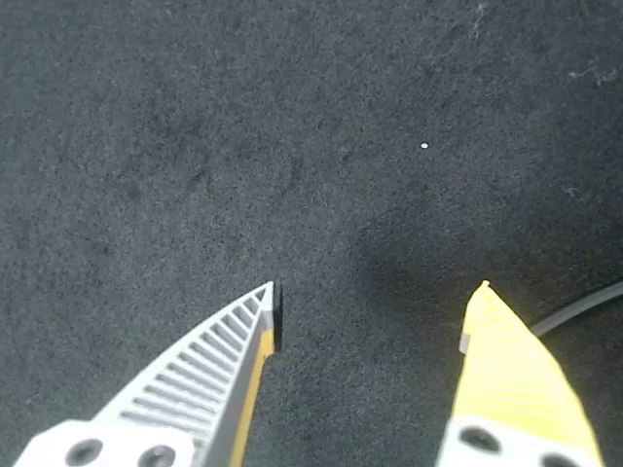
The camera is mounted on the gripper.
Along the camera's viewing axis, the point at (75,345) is 183 millimetres out.
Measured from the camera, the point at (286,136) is 161 millimetres away.
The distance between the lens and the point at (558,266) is 150 millimetres.
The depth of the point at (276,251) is 166 millimetres.
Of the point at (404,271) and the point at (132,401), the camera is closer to the point at (132,401).
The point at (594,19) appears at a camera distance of 141 millimetres.
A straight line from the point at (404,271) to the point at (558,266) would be 51 millimetres long.
